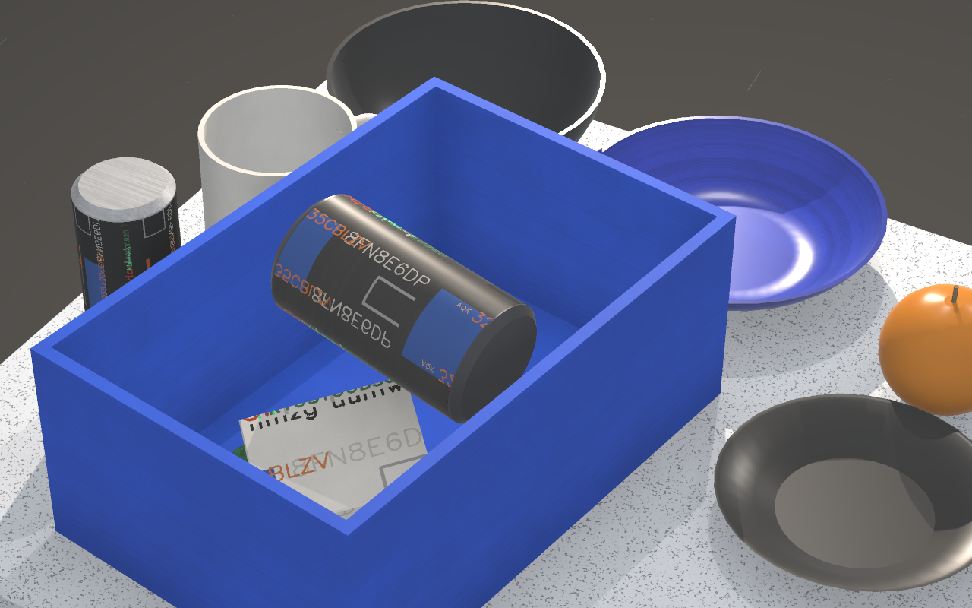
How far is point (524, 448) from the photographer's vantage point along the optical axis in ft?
3.861

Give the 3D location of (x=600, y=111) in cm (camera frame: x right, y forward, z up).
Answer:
(12.9, 278.4, 21.7)

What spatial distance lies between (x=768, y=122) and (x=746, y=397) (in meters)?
0.214

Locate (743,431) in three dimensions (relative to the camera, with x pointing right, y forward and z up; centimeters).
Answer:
(13.4, 128.2, -6.6)

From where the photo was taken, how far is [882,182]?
2.683m

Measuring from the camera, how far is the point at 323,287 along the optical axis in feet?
3.927

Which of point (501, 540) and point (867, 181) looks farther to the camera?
point (867, 181)

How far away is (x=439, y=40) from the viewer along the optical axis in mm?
1539

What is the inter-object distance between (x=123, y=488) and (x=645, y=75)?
68.19 inches

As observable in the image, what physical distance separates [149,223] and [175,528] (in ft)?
0.540

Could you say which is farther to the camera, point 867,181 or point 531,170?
point 867,181

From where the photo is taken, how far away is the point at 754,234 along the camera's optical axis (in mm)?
1439

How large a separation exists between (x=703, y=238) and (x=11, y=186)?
155.2 centimetres

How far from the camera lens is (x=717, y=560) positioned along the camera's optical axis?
1236 millimetres

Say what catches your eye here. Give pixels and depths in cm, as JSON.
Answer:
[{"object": "plate", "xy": [850, 492], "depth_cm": 127.0}, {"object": "bowl", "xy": [774, 199], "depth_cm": 146.2}]

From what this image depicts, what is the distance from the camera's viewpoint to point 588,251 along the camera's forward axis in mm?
1336

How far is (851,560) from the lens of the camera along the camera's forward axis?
48.48 inches

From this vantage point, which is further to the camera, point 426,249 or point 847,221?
point 847,221
